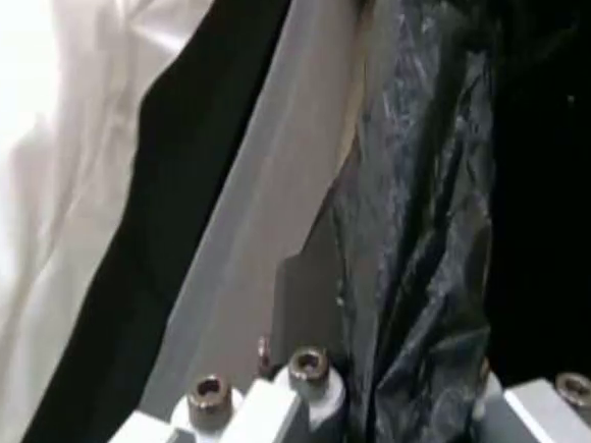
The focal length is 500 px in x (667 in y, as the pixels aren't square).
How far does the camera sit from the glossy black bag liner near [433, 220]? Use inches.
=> ~4.1 inches
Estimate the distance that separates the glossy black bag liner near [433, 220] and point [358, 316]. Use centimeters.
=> ~2.2 centimeters
